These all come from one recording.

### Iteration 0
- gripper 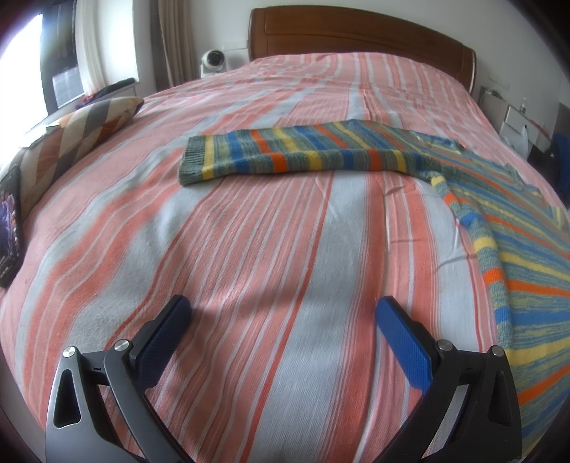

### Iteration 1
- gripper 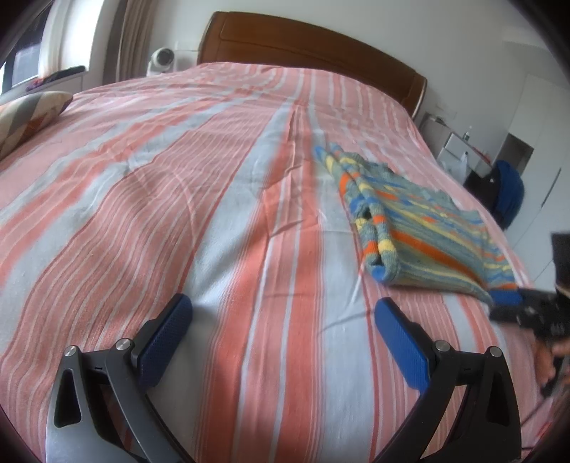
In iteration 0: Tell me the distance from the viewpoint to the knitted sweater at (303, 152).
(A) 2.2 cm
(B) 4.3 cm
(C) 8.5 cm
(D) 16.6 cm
(D) 16.6 cm
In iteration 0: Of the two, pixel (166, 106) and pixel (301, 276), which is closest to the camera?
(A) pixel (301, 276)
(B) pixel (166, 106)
(A) pixel (301, 276)
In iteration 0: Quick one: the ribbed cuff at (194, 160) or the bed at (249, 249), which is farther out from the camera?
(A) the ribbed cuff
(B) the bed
(A) the ribbed cuff
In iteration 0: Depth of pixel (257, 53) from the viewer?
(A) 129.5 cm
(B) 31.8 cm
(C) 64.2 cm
(A) 129.5 cm
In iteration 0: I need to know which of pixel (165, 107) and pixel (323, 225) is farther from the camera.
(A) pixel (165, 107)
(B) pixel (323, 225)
(A) pixel (165, 107)
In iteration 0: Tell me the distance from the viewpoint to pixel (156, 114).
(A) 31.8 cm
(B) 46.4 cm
(A) 31.8 cm
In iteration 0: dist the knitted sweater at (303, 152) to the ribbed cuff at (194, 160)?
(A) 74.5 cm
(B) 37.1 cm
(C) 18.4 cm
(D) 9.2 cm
(D) 9.2 cm
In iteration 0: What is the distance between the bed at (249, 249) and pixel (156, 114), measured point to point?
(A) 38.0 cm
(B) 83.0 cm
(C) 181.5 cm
(A) 38.0 cm
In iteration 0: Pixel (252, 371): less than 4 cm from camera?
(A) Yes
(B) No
(B) No
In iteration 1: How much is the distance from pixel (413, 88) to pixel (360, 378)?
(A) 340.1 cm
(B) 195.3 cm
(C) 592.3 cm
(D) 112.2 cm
(B) 195.3 cm
